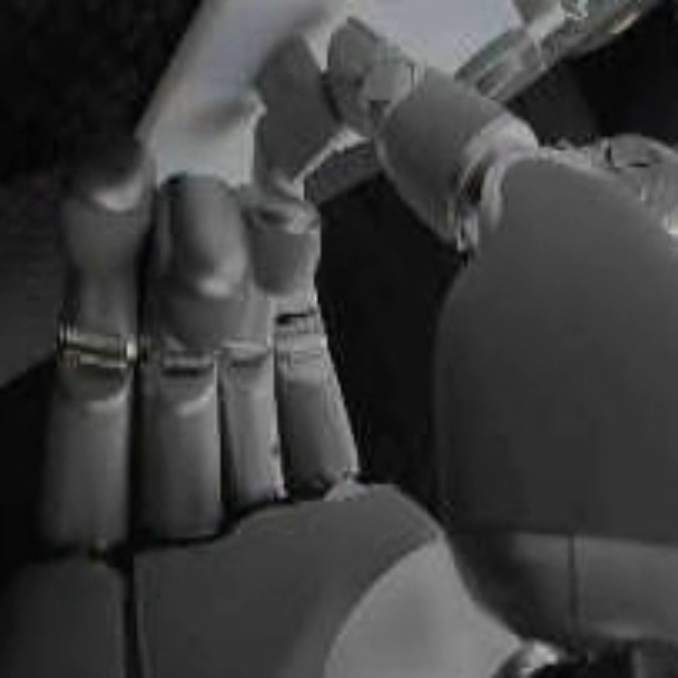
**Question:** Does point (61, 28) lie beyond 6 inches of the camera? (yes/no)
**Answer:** No.

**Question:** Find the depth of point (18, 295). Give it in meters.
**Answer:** 0.150 meters.

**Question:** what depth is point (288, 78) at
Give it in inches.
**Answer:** 4.2 inches.

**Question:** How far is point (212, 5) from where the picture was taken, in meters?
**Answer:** 0.078 meters.

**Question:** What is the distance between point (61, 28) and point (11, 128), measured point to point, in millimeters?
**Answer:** 25 millimeters.

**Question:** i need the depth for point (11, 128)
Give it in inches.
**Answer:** 3.0 inches.

